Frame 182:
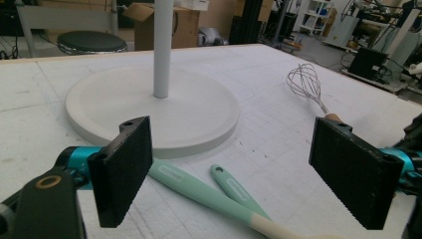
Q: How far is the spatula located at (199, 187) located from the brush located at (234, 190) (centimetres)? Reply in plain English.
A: The spatula located at (199, 187) and the brush located at (234, 190) are 2.9 centimeters apart.
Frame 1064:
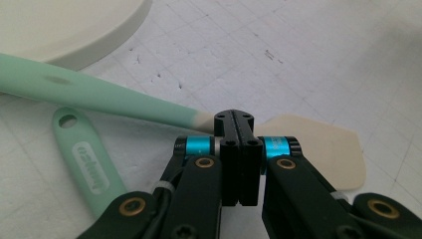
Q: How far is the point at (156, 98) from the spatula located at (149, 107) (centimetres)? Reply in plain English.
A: The segment joining the point at (156, 98) and the spatula located at (149, 107) has a length of 0.5 centimeters.
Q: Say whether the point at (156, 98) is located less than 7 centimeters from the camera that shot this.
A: No
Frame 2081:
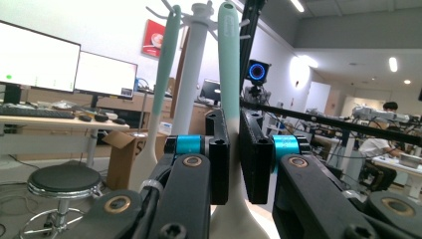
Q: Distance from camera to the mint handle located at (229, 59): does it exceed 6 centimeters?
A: Yes
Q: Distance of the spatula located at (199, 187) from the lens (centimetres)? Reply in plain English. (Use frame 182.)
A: From the lens, the spatula located at (199, 187) is about 17.1 centimeters away.
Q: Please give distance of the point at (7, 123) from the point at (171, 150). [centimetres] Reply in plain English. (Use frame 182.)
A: distance from the point at (7, 123) to the point at (171, 150) is roughly 16.1 centimeters
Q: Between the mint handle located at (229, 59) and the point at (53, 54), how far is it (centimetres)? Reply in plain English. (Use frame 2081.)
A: The real-world distance between the point at (53, 54) and the mint handle located at (229, 59) is approximately 172.3 centimeters.
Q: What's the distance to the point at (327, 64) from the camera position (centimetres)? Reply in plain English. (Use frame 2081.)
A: The scene depth at the point at (327, 64) is 546.8 centimeters.
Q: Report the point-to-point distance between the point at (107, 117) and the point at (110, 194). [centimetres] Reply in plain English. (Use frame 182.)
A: A straight line from the point at (107, 117) to the point at (110, 194) would be 17.6 centimeters long.
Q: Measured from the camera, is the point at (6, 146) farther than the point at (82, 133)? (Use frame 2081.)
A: No
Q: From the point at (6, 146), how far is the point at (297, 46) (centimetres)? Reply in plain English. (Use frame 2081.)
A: The point at (297, 46) lies at a distance from the point at (6, 146) of about 566.5 centimeters.
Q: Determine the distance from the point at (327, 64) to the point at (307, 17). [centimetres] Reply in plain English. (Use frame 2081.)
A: The distance of the point at (327, 64) from the point at (307, 17) is about 127.7 centimeters.
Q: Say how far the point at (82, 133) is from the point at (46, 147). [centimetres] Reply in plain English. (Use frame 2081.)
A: In the real scene, the point at (82, 133) and the point at (46, 147) are separated by 28.1 centimeters, point to point.
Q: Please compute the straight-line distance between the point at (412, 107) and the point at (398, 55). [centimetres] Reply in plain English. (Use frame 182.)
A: In the real scene, the point at (412, 107) and the point at (398, 55) are separated by 295.5 centimeters, point to point.
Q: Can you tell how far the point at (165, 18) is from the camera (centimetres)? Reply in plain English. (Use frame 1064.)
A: Looking through the camera, the point at (165, 18) is about 15.3 centimeters away.
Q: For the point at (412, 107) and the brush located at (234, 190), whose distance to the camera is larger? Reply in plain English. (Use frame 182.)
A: Measured from the camera, the farther of the point at (412, 107) and the brush located at (234, 190) is the point at (412, 107).
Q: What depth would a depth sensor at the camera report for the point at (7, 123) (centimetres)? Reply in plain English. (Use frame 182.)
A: Measured from the camera, the point at (7, 123) is 20.7 centimeters away.
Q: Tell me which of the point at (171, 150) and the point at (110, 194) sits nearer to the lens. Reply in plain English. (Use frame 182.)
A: Of the point at (171, 150) and the point at (110, 194), the shallower in depth is the point at (110, 194).
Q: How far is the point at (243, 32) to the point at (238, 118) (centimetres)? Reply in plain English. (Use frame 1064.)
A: The distance separating the point at (243, 32) and the point at (238, 118) is roughly 9.8 centimeters.
